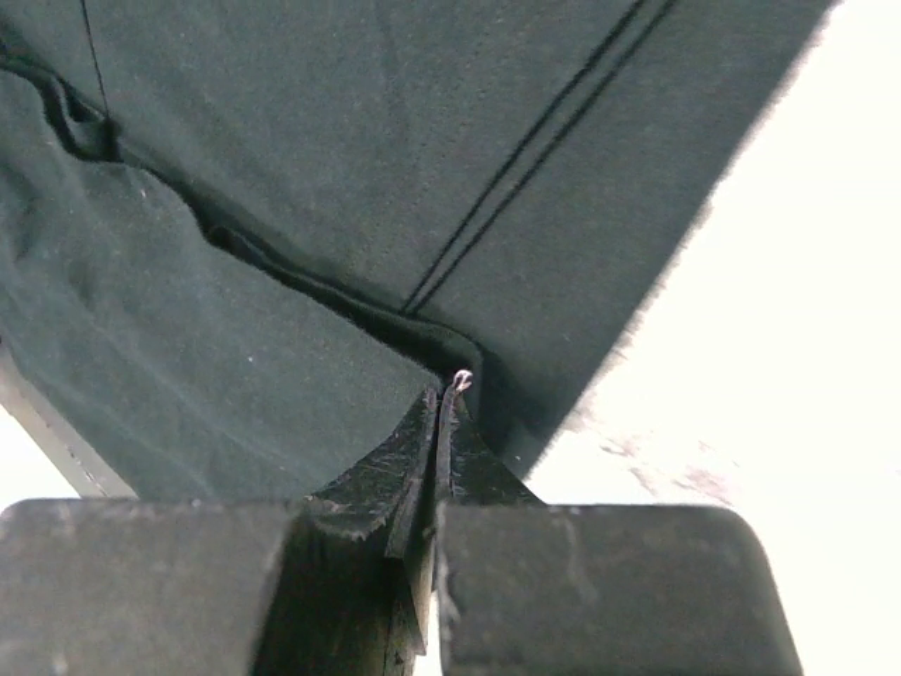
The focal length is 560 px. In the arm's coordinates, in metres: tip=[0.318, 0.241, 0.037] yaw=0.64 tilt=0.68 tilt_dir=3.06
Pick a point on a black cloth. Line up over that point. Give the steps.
Black cloth: pixel (332, 204)
Spot straight below the gripper: (479, 372)
Offset right in the image ≈ -0.054 m
Offset up in the image ≈ 0.043 m
Image right, in the arm's axes = (cos(yaw), sin(yaw)) = (cos(0.64), sin(0.64)) = (0.802, 0.597)
Image up, in the arm's axes = (-sin(yaw), cos(yaw)) = (-0.597, 0.802)
Move = offset right · image right + offset up · image up = -0.054 · (0.802, 0.597) + 0.043 · (-0.597, 0.802) = (-0.069, 0.002) m
New position = tip + move = (0.318, 0.241) + (-0.069, 0.002) = (0.249, 0.243) m
Distance to move = √((-0.069)² + 0.002²) = 0.069 m
Already lined up (within 0.02 m)? 0.069 ≥ 0.02, so no
